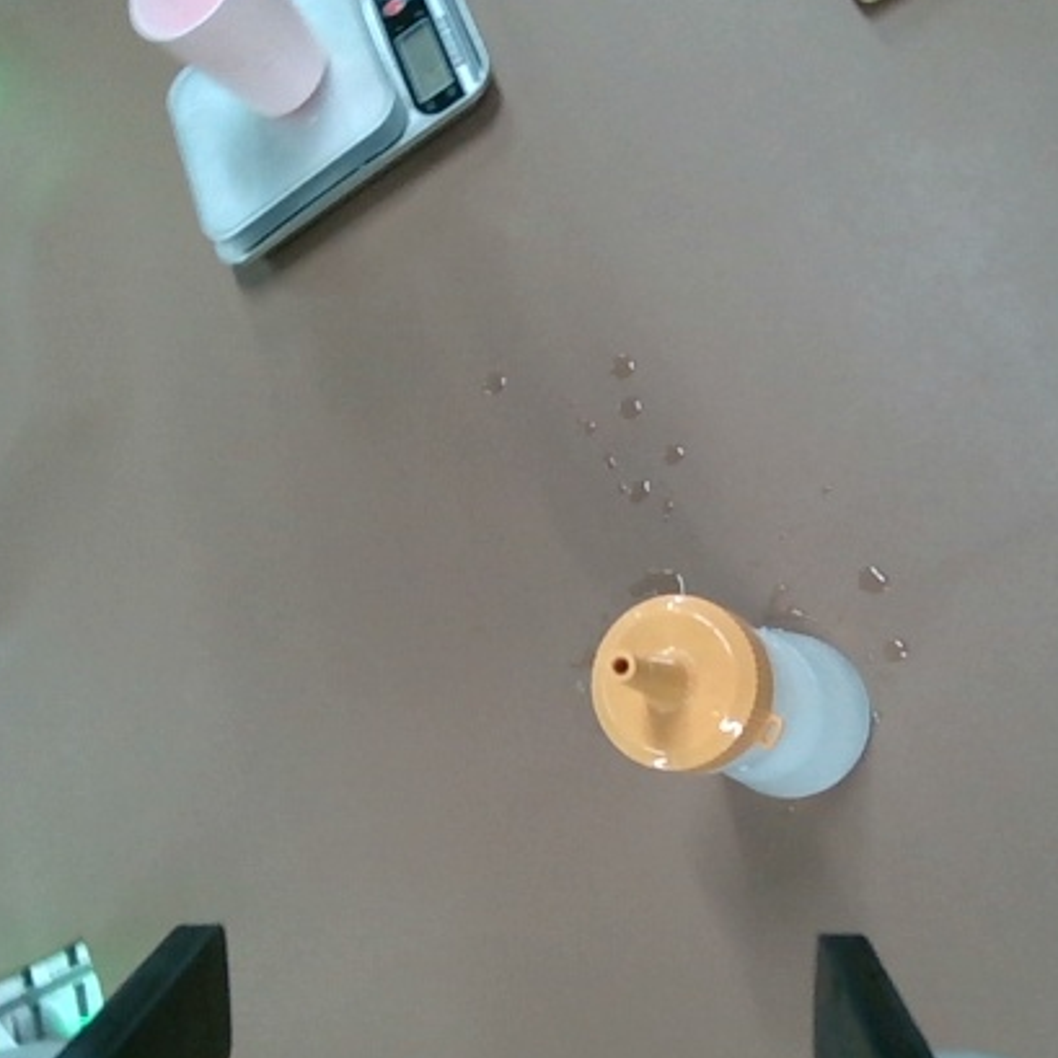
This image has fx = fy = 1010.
Between the cup and the cap near 679,676, which has the larger pixel column number, counting from the image's left edge: the cap near 679,676 or the cup? Answer: The cap.
Would denying that the cap near 679,676 is to the right of the cup be a mistake? Answer: Yes.
A shout from the camera bounces off each object. Which of the cup or the cap near 679,676 sends its echo back quicker? Answer: The cap.
Treating the image as a 2D array with row 0 at the bottom, is the cup in a lower-numbered row than the cap near 679,676? Answer: No.
If the picture loses rows of pixels from its top, does the cup outlast the cap near 679,676? Answer: No.
